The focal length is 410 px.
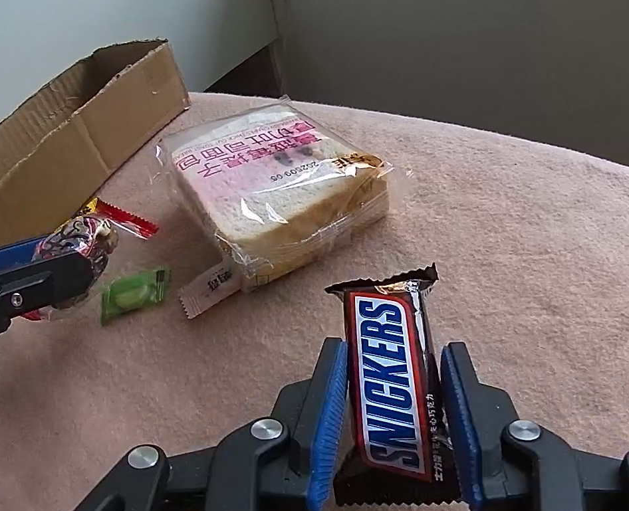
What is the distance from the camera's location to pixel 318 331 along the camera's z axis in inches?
6.76

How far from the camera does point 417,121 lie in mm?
252

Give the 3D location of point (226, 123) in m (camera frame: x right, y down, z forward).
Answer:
(-0.053, -0.076, 0.228)

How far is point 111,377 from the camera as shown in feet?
0.585

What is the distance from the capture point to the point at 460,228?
0.619ft

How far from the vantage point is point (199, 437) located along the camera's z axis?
151mm

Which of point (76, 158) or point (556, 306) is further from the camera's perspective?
point (76, 158)

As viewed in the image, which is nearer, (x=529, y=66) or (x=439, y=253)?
(x=439, y=253)

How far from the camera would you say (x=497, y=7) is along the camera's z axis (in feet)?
1.634

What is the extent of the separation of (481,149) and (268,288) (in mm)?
145

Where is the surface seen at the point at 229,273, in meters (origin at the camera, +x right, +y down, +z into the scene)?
(-0.041, 0.009, 0.197)

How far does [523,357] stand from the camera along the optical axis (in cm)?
14.2

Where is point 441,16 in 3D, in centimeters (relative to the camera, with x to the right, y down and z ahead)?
(19.0, -39.0, 56.2)

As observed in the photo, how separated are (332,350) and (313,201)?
76mm

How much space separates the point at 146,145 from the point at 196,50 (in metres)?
0.413

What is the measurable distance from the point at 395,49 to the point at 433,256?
1.983ft

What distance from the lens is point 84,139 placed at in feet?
0.832

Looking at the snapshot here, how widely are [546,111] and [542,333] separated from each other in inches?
23.35

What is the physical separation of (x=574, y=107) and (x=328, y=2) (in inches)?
18.71

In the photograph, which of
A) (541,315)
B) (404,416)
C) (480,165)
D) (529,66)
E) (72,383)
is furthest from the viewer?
(529,66)

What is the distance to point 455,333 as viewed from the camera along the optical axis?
15.6 cm

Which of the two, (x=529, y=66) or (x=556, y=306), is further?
(x=529, y=66)

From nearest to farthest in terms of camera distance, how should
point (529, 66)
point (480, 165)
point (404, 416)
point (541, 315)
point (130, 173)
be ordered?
point (404, 416) < point (541, 315) < point (480, 165) < point (130, 173) < point (529, 66)
